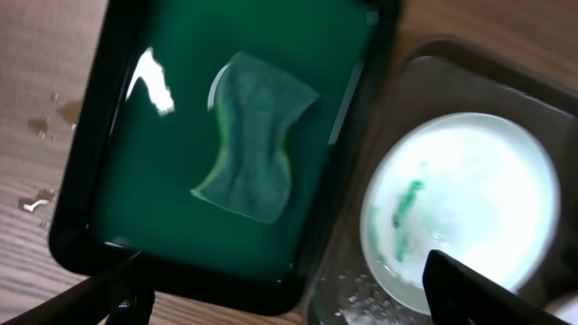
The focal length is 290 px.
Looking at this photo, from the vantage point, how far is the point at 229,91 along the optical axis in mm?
216

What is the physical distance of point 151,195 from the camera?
9.32 inches

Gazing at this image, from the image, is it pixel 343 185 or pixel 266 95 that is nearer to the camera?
pixel 266 95

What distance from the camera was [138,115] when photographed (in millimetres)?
227

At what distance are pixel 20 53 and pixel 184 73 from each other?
11.8 centimetres

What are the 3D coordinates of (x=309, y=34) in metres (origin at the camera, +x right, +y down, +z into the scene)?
(0.015, -0.104, 0.236)

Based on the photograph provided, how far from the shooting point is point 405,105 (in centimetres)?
25.6

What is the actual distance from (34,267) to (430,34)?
1.261 feet

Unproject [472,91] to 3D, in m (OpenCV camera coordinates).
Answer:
(0.165, -0.065, 0.262)

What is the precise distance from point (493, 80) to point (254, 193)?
0.777 feet

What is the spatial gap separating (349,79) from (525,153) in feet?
0.573

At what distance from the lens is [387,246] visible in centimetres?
26.8

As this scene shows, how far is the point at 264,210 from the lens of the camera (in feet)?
0.795

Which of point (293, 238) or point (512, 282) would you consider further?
point (512, 282)

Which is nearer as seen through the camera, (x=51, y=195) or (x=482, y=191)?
(x=51, y=195)

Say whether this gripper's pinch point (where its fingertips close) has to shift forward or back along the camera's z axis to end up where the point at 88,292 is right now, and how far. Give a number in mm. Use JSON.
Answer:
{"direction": "back", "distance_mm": 29}

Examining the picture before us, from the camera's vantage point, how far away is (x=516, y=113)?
0.271 metres

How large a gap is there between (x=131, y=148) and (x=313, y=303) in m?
0.209

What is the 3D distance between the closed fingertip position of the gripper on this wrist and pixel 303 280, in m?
0.170

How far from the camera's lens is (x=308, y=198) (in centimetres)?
25.4

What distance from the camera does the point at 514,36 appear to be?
264 millimetres

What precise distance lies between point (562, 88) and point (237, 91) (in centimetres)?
28.8

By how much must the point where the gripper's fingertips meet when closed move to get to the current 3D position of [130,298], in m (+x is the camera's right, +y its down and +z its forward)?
(-0.044, 0.004, -0.013)

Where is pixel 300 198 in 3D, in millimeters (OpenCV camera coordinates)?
(9, 30, 253)

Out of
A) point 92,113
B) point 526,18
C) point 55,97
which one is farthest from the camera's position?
point 526,18

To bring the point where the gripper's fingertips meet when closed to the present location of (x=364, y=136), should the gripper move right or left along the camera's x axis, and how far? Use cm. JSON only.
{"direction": "right", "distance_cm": 6.5}

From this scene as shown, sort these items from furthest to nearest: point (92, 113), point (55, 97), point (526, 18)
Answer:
point (526, 18)
point (55, 97)
point (92, 113)
